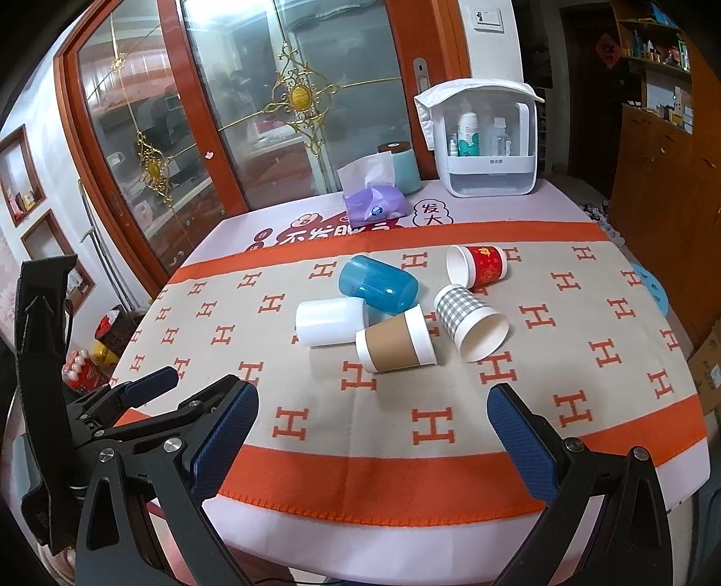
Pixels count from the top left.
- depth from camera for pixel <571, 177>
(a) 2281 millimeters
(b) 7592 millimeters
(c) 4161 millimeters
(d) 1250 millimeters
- a
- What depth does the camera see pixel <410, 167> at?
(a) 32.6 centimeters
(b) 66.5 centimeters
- b
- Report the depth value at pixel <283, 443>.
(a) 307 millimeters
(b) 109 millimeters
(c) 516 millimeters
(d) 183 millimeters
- a
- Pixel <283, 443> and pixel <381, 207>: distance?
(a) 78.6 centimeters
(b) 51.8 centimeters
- b
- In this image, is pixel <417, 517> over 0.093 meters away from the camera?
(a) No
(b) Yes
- b
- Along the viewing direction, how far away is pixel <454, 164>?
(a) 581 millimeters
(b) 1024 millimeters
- a
